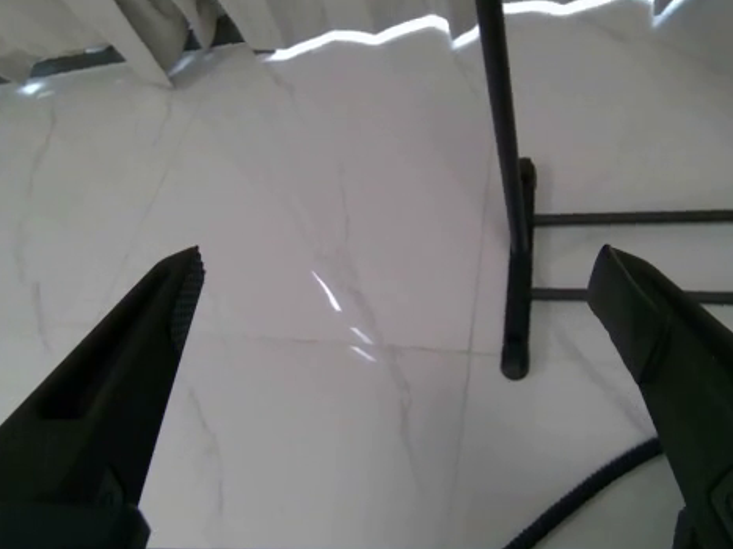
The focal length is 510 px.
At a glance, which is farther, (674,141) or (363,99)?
(363,99)

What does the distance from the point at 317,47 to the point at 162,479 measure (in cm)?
108.3

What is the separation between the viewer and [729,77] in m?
0.932

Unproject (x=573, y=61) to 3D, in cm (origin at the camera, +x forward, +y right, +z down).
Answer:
(105.7, 42.7, -43.9)

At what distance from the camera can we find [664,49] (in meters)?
1.007

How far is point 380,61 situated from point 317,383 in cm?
80.4

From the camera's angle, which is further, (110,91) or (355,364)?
(110,91)

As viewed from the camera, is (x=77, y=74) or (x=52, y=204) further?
(x=77, y=74)

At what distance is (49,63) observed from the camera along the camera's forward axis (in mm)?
1662

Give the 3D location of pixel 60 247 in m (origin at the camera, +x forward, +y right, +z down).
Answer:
(1.240, -0.760, -0.068)

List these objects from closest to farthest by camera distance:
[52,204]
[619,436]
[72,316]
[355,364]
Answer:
[619,436], [355,364], [72,316], [52,204]

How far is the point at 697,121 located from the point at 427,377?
0.660 metres

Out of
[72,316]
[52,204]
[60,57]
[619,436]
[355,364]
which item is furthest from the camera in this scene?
[60,57]

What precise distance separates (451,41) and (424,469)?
952mm

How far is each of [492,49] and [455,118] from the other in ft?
1.890

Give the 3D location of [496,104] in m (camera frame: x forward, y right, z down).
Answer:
(0.574, 0.146, -0.190)

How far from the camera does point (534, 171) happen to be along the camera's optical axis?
93.8cm

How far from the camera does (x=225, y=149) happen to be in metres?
1.244

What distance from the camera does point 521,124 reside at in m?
1.014

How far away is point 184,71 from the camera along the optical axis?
1.467m

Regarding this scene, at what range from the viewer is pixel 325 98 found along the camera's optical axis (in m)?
1.227

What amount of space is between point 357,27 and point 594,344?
96.8 cm

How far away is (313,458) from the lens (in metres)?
0.803
